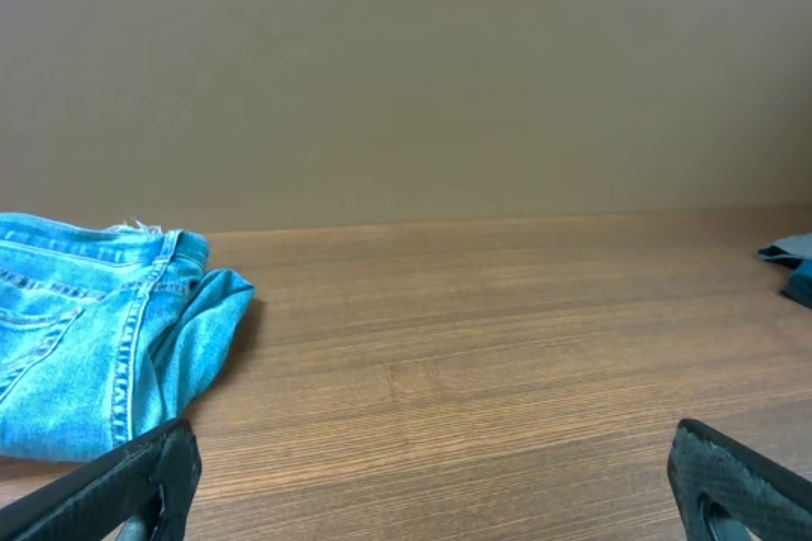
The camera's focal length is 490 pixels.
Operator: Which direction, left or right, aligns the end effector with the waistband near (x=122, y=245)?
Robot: left
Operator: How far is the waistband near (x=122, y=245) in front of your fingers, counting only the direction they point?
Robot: The waistband near (x=122, y=245): 31.5 cm.
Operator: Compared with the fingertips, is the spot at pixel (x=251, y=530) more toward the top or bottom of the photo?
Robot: The spot at pixel (x=251, y=530) is nearer the bottom of the photo than the fingertips.
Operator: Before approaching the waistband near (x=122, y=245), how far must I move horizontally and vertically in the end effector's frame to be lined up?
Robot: The gripper should go 27.4 cm to the left and 9.2 cm down.
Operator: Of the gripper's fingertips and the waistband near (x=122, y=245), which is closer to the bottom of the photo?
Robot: The gripper's fingertips are nearer the bottom of the photo than the waistband near (x=122, y=245).
